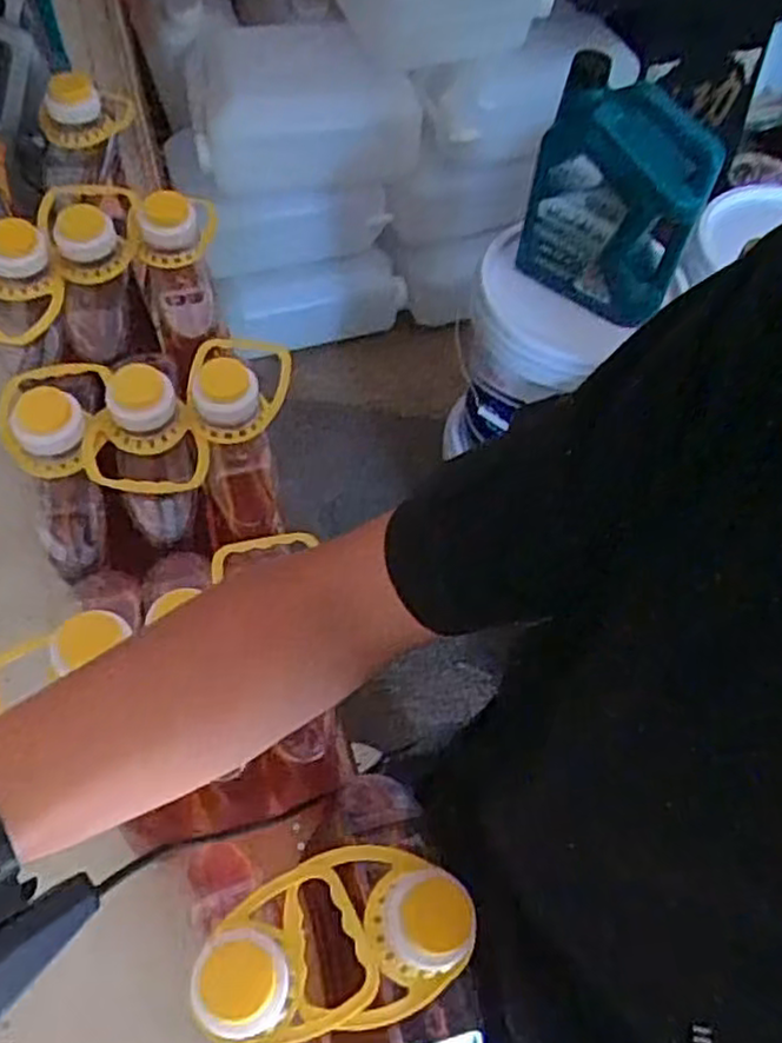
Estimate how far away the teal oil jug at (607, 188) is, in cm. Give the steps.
Edge pixels: (659, 88), (564, 298)
Actual span ≈ 30.8 cm
Apparent span = √((659 − 564)² + (298 − 88)²) = 230 px
Focal length ≈ 830 px
Distance = focal length × actual span / apparent span = 830 × 30.8 / 230 = 111.1 cm
